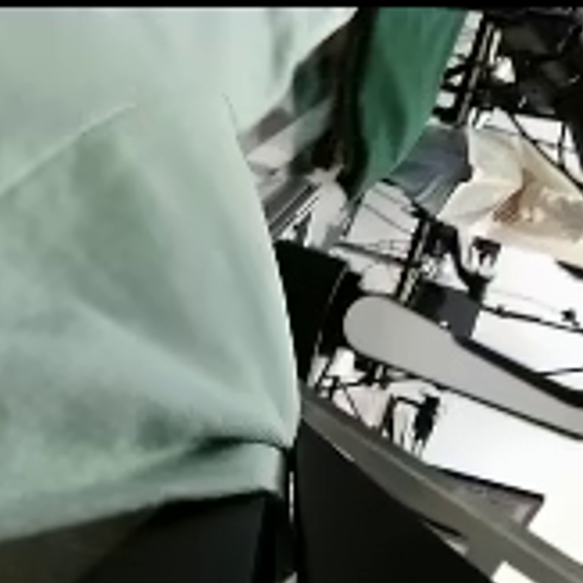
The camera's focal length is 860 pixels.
Prompt: Estimate the distance between the camera and the surface at (252, 134). Give it in cm. Roughly is fine.
Response: The surface at (252, 134) is at a depth of 70 centimeters.

Prompt: Estimate the distance between the camera and the surface at (427, 169). Give it in cm. Roughly is fine.
Response: The surface at (427, 169) is at a depth of 203 centimeters.

Prompt: Estimate the distance between the camera and the surface at (456, 216). Give it in cm. Roughly is fine.
Response: The surface at (456, 216) is at a depth of 209 centimeters.

Prompt: Estimate the distance between the camera and the surface at (298, 255). Give it in cm. Roughly is fine.
Response: The surface at (298, 255) is at a depth of 77 centimeters.

Prompt: Estimate the distance between the camera and the surface at (298, 109). Give it in cm. Roughly is fine.
Response: The surface at (298, 109) is at a depth of 81 centimeters.

Prompt: Estimate the distance between the camera and the surface at (252, 144). Give it in cm. Roughly is fine.
Response: The surface at (252, 144) is at a depth of 71 centimeters.

Prompt: What's the distance from my viewpoint to the surface at (273, 144), in cm? Roughly is fine.
Response: In this image, the depth of the surface at (273, 144) is roughly 76 centimeters.

